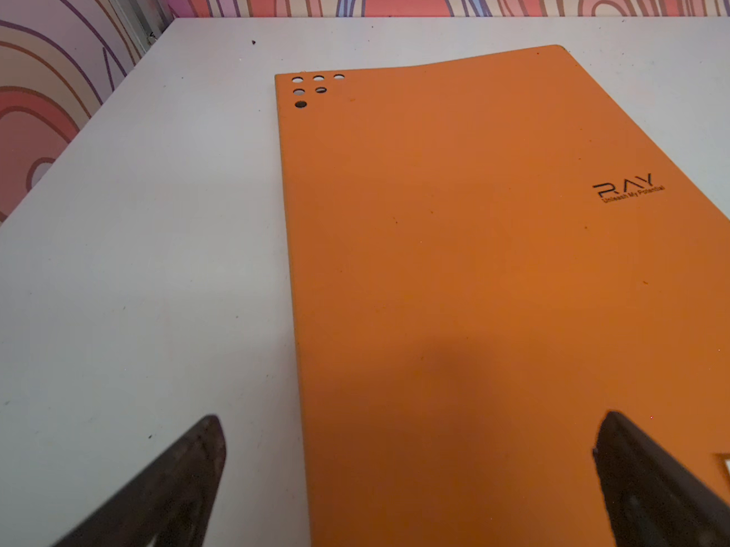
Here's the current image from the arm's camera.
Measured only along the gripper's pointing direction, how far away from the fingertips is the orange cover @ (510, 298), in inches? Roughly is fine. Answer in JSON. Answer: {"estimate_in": 3}
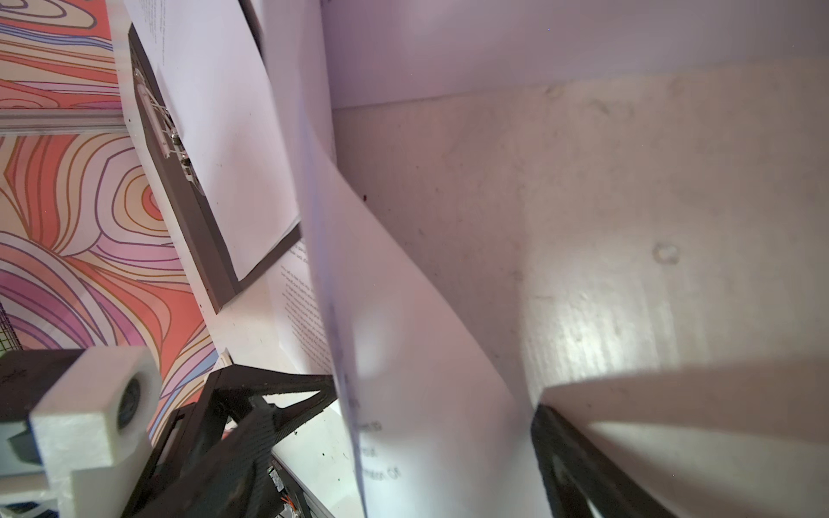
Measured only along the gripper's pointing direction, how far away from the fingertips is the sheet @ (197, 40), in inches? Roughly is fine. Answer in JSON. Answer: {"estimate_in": 7}
